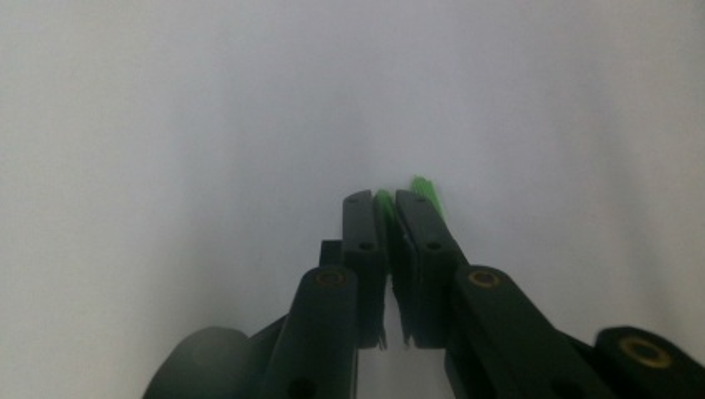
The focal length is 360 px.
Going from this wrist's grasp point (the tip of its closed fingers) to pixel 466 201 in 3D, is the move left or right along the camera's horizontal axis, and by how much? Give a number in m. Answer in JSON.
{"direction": "right", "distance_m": 0.026}

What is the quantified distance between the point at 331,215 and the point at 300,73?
0.06 m

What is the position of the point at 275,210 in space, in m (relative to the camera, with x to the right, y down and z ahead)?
(-0.025, 0.004, 0.118)

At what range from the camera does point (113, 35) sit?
0.447ft

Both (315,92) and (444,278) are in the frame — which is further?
(315,92)

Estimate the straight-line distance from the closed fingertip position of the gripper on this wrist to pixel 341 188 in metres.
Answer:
0.02

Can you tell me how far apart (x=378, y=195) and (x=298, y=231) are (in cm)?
3.4

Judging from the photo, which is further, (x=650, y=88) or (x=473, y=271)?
(x=650, y=88)

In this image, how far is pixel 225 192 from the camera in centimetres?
12.1

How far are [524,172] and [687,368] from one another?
0.07 metres

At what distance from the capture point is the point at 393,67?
4.73 inches

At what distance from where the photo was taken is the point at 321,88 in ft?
0.40

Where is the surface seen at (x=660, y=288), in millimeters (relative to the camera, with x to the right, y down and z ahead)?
(86, 25, 100)

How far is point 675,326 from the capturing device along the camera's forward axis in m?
0.10

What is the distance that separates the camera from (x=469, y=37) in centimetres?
11.8

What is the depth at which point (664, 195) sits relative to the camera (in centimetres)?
10.3

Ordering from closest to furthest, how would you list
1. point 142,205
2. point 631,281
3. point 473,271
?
point 473,271, point 631,281, point 142,205

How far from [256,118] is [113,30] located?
70 millimetres

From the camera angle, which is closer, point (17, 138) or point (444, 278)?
point (444, 278)

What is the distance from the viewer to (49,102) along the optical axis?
13.5cm

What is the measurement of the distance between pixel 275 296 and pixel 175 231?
0.04 meters

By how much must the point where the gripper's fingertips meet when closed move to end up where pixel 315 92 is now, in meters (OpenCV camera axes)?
(-0.021, -0.043, 0.010)

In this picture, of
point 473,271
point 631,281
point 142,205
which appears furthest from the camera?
point 142,205

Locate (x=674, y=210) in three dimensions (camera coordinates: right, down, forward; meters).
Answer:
(0.092, 0.003, 0.102)

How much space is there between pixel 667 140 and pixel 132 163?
172 millimetres

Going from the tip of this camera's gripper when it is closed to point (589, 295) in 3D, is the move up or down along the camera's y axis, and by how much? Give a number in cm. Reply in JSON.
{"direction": "down", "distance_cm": 2.1}

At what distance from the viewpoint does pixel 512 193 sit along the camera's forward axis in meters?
0.11
